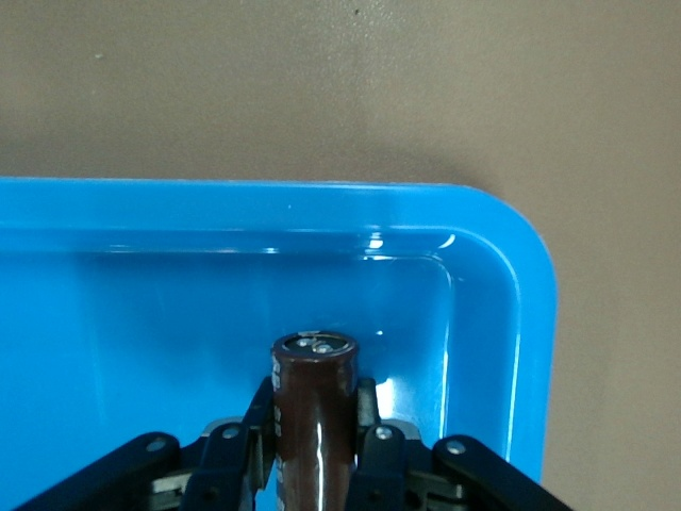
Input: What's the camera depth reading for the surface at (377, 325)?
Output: 15.4cm
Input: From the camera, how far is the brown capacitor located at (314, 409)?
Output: 12.5cm
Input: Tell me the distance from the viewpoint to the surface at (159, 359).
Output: 15.2cm
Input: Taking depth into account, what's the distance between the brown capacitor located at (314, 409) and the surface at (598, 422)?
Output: 12.0cm
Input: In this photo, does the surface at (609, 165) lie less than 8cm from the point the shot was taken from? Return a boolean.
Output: false
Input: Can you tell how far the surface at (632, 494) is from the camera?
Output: 17.0cm
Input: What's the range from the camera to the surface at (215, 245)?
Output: 14.6cm
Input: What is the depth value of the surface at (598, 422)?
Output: 16.5cm
